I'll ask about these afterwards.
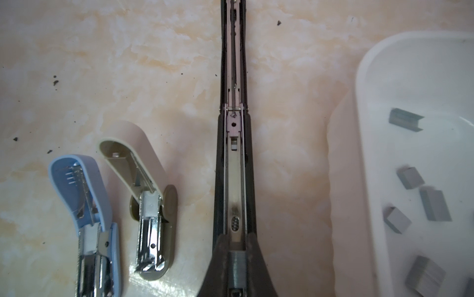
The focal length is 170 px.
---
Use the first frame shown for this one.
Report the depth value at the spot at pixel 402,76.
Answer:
Estimated at 13.3 centimetres.
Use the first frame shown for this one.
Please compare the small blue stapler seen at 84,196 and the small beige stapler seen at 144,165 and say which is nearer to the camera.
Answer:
Looks like the small beige stapler.
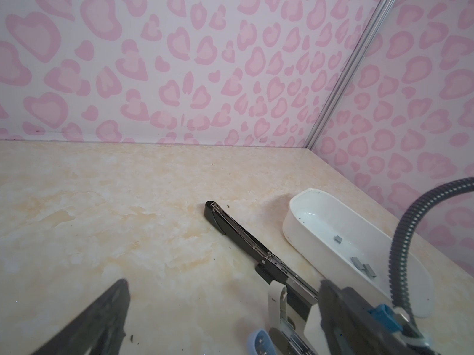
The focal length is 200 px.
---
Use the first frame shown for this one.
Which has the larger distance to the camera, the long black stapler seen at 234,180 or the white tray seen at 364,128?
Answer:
That's the long black stapler.
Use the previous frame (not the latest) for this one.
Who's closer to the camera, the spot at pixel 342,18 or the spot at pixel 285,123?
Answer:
That's the spot at pixel 285,123.
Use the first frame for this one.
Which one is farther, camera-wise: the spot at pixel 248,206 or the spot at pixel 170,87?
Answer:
It's the spot at pixel 170,87.
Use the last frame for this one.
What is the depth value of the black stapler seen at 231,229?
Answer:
Maybe 35.6 centimetres.
